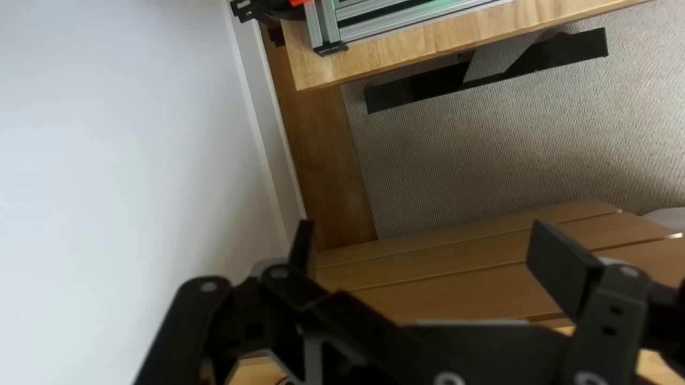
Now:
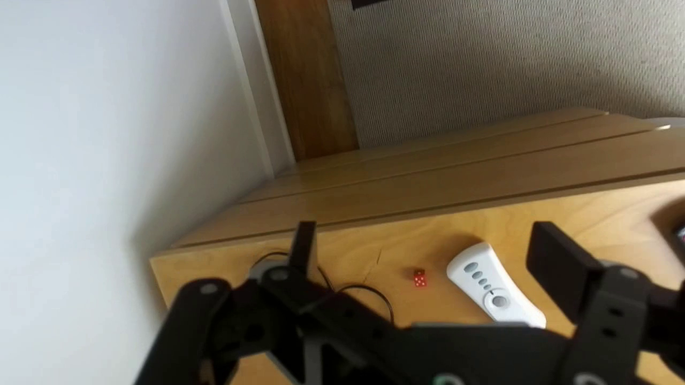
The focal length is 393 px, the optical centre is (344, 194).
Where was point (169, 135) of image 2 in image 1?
[197, 243]
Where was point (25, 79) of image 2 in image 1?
[77, 211]
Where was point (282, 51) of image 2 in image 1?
[303, 148]
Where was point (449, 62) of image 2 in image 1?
[461, 157]
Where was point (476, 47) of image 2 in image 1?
[485, 143]
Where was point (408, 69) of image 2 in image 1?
[422, 163]
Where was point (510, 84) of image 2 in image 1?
[522, 176]
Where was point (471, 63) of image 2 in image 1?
[482, 157]
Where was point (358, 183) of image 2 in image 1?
[376, 286]
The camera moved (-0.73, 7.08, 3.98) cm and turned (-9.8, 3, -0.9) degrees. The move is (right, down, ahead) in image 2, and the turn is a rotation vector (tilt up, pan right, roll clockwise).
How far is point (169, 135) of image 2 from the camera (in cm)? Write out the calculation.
Same point in image 1: (197, 243)
Lens distortion: small
With the camera's turn undone = (197, 243) rotated by (9.8, -3, 0.9) degrees = (174, 173)
Shift in y = 173 - 135 = 38 px
Pixels from centre = 173 - 194 = -21 px
Depth = (focal length · move down - pixels from centre · move ahead) / shift = (393 · 7.08 - (-21) · 3.98) / 38 = (2782.44 - (-83.58)) / 38 = 2866.02 / 38 = 75.4 cm
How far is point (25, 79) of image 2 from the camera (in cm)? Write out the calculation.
Same point in image 1: (77, 211)
Lens distortion: small
With the camera's turn undone = (77, 211) rotated by (9.8, -3, 0.9) degrees = (44, 138)
Shift in y = 138 - 79 = 59 px
Pixels from centre = 138 - 194 = -56 px
Depth = (focal length · move down - pixels from centre · move ahead) / shift = (393 · 7.08 - (-56) · 3.98) / 59 = (2782.44 - (-222.88)) / 59 = 3005.32 / 59 = 50.9 cm
